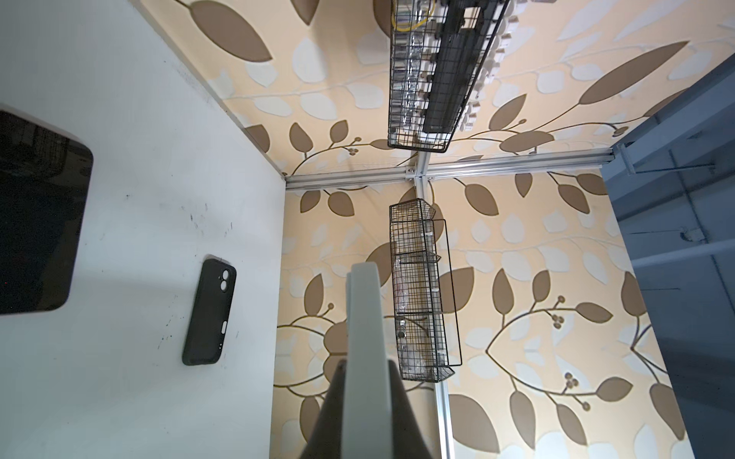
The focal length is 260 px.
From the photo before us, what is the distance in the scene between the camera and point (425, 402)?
632 mm

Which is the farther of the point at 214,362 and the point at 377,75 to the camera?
the point at 377,75

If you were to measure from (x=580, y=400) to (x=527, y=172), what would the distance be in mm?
563

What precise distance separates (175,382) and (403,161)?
66.8 centimetres

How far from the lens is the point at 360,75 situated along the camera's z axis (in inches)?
18.62

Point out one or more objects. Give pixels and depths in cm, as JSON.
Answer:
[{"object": "black case", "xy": [209, 312], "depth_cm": 41.4}]

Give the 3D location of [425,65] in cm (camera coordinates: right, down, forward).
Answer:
(6.2, -16.3, 27.2)

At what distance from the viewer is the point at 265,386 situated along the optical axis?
22.74 inches

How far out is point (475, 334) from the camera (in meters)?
0.66

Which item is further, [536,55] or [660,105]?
[660,105]

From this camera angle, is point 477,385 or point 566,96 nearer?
point 566,96

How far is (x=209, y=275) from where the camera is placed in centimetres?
42.0

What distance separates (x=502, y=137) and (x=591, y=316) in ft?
1.58

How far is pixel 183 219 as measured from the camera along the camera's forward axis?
0.38m

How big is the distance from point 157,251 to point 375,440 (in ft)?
1.28

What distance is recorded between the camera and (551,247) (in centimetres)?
70.1

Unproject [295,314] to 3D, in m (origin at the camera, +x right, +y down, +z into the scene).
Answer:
(-0.201, 0.225, 0.725)

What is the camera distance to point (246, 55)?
432mm
